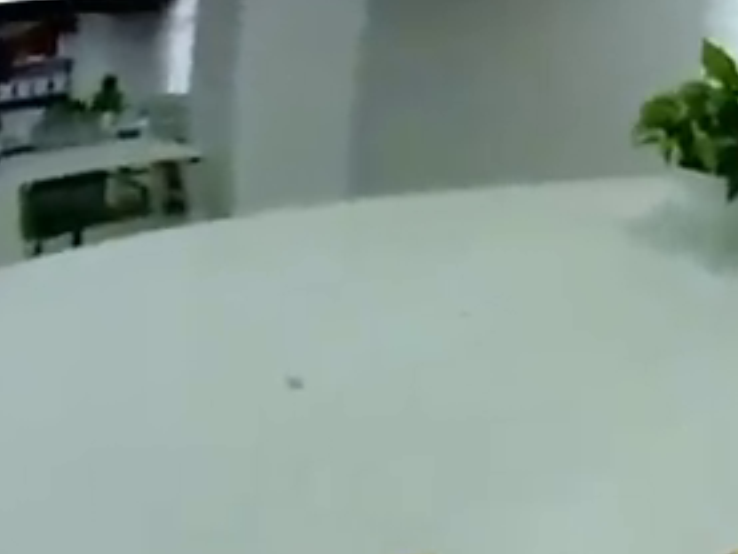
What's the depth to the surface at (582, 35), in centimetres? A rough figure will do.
250 centimetres or so.
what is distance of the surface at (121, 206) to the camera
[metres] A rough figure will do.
Around 3.09 metres.
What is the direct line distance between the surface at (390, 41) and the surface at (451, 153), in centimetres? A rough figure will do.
~95 centimetres
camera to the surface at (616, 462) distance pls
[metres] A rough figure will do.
About 0.32 metres from the camera.
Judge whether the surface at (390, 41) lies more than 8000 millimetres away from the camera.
No.
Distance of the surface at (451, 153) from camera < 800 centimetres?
Yes.
